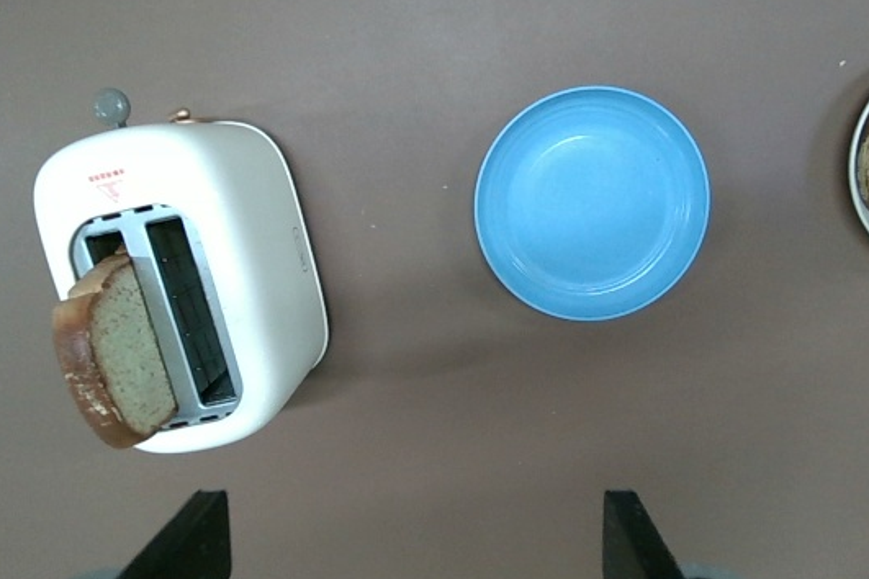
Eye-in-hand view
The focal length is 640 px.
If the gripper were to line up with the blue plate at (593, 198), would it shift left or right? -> Right
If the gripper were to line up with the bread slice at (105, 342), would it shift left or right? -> Left
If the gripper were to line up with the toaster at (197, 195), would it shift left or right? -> Left
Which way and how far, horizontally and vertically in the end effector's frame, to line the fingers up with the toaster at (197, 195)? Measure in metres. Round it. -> 0.16 m to the left, 0.08 m up
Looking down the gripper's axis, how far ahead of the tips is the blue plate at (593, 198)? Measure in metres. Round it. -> 0.40 m
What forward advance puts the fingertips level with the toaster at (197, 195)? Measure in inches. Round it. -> 10 in
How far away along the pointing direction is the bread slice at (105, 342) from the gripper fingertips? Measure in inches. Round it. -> 8 in
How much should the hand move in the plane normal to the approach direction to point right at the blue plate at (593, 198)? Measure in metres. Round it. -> 0.13 m to the right, 0.08 m up
